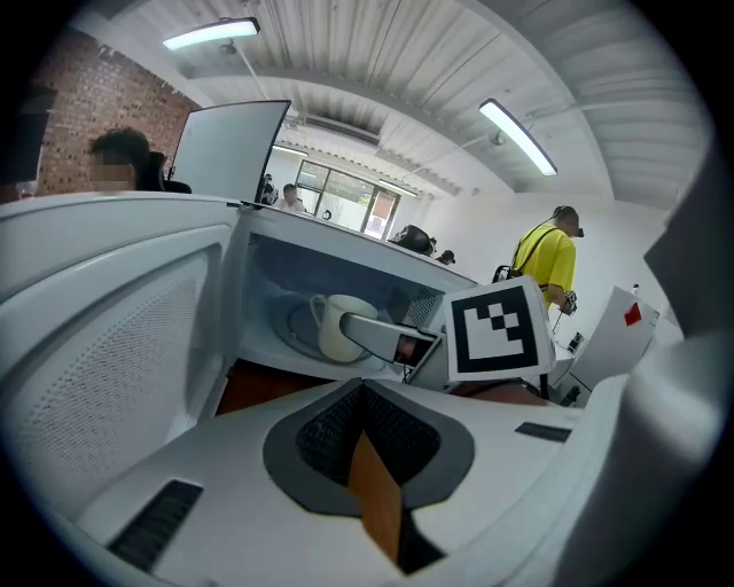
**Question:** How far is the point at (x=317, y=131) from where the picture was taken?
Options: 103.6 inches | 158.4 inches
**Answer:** 103.6 inches

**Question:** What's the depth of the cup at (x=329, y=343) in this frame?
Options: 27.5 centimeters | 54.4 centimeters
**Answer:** 27.5 centimeters

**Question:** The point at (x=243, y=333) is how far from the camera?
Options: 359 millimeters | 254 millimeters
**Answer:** 254 millimeters

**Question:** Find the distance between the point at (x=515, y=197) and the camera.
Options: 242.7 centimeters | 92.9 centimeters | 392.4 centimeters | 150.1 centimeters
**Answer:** 242.7 centimeters

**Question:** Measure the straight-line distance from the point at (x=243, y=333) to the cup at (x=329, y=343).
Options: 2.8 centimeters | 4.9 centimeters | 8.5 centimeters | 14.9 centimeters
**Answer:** 14.9 centimeters

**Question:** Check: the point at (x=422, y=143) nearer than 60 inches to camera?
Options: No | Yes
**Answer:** No

